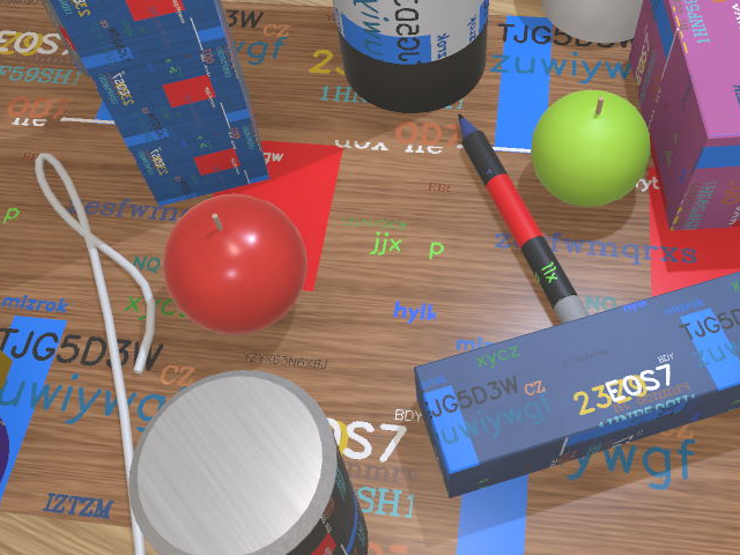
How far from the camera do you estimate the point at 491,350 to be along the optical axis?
36.0 cm

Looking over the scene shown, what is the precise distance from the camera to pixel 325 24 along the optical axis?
526mm

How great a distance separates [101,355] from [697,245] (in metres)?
0.311

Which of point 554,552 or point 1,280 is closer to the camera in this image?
point 554,552

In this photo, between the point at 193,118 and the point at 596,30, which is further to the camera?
the point at 596,30

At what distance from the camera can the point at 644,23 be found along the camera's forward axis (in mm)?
453

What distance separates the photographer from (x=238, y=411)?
26.7 cm

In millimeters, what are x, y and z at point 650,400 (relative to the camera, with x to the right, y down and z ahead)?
(118, 52, 342)

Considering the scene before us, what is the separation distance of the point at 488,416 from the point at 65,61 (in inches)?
14.22

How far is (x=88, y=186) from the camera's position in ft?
1.560

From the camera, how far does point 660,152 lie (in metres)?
0.435

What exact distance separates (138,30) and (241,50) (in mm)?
165

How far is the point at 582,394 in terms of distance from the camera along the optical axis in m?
0.346

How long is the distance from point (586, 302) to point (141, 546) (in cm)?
23.9

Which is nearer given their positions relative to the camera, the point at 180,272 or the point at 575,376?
the point at 575,376

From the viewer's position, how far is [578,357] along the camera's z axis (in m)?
0.355

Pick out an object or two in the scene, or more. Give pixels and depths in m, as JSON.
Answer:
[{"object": "marker", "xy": [522, 224], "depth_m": 0.422}]

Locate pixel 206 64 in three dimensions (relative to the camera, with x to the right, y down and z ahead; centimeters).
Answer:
(-7.6, -9.9, 38.6)
